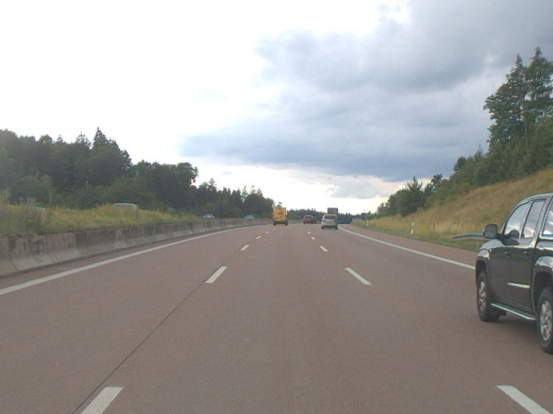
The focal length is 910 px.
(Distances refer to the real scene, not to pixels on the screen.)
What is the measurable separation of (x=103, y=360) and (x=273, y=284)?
396 inches

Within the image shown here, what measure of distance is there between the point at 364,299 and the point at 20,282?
7.36 meters

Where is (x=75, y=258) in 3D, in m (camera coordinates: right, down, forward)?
(-6.05, 1.48, 27.45)

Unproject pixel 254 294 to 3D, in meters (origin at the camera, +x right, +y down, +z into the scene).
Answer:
(-0.41, 1.57, 16.91)

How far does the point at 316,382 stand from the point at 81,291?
9.88 m

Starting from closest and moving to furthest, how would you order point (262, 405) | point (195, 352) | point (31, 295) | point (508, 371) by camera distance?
1. point (262, 405)
2. point (508, 371)
3. point (195, 352)
4. point (31, 295)

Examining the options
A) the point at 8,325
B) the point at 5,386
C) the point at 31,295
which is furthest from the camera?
the point at 31,295

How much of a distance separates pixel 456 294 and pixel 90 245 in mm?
16276

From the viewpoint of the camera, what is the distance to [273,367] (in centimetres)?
903

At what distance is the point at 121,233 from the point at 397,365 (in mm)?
27947

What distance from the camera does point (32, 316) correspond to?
43.0 feet

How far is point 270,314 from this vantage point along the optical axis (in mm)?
13618

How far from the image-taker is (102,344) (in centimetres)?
1045

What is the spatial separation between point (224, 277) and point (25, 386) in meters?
13.2

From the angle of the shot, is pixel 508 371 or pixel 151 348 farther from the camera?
pixel 151 348

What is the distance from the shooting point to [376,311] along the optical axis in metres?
14.3

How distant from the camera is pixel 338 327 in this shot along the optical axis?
12.2 meters

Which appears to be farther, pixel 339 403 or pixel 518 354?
pixel 518 354

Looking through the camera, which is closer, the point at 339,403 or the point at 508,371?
the point at 339,403

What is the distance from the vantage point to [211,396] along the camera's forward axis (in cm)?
759

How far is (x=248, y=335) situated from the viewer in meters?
11.3

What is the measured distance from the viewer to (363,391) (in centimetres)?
782

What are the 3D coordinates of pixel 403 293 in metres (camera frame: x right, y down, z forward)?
(2.47, 1.60, 17.58)
